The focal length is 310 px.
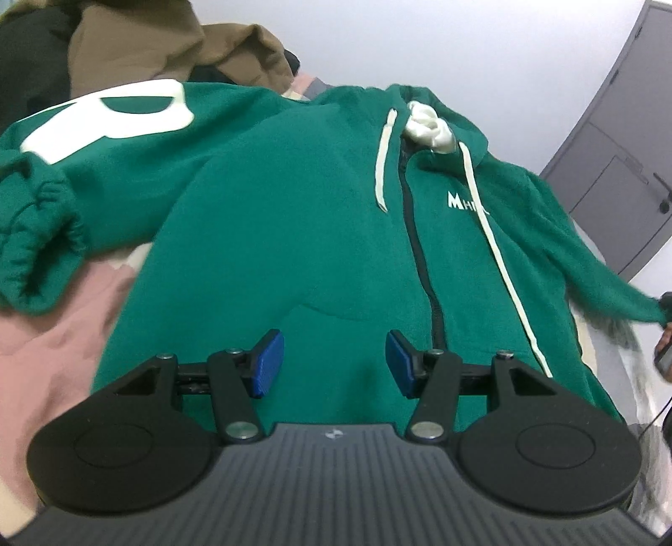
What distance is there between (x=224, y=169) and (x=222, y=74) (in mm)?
343

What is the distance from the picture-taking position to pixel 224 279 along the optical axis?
0.666ft

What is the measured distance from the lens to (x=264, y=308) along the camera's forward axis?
0.21 meters

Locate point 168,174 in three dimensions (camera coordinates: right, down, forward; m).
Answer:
(-0.153, -0.089, 0.242)

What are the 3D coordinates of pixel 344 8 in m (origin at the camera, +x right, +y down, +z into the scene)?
(0.021, -1.190, 1.043)

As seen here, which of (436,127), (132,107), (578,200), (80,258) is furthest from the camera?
(578,200)

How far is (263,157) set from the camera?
10.52 inches

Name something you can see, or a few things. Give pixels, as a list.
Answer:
- grey door (630,160)
- green zip hoodie (303,219)

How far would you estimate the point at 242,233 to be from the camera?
22.6cm

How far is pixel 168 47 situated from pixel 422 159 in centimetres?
43.9

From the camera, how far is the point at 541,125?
135.8 cm

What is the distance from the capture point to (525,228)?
425mm

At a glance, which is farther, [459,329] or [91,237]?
[459,329]

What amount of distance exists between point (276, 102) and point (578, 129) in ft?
6.09

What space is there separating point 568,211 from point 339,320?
171.5 cm

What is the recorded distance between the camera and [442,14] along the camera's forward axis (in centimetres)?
101.4

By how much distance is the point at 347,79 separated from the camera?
1.33 metres

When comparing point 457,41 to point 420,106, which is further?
point 457,41
